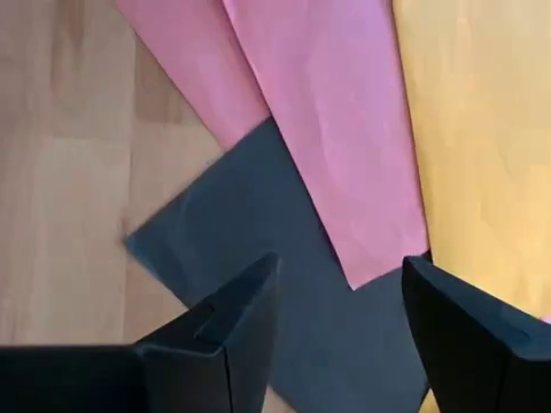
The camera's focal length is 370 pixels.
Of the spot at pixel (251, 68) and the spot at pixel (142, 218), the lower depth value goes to the spot at pixel (142, 218).
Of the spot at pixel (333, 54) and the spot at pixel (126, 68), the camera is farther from the spot at pixel (333, 54).
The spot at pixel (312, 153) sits 236 mm from the camera.
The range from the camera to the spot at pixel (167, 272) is 205 mm.
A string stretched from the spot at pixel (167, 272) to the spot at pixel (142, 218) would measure 32 mm.
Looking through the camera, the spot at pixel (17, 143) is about 201 mm away.
